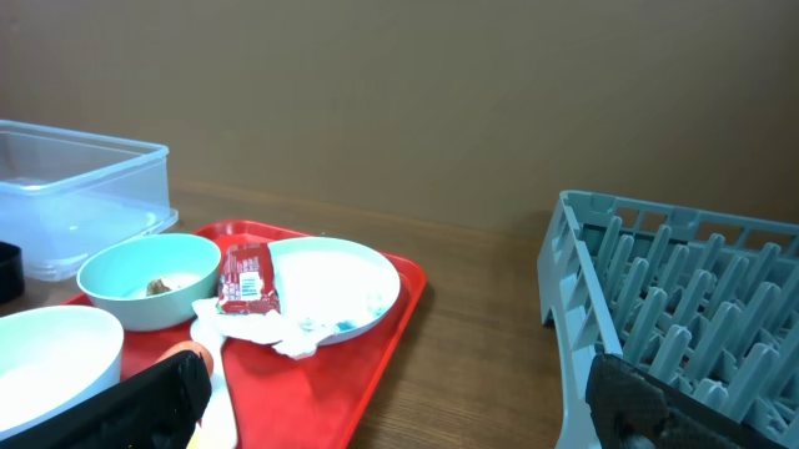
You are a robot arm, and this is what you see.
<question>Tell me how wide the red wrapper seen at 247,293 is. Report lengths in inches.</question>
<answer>1.9 inches</answer>
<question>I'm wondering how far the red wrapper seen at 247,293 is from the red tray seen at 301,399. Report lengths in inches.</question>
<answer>4.2 inches</answer>
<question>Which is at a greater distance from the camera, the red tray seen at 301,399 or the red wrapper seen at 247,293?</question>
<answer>the red wrapper</answer>
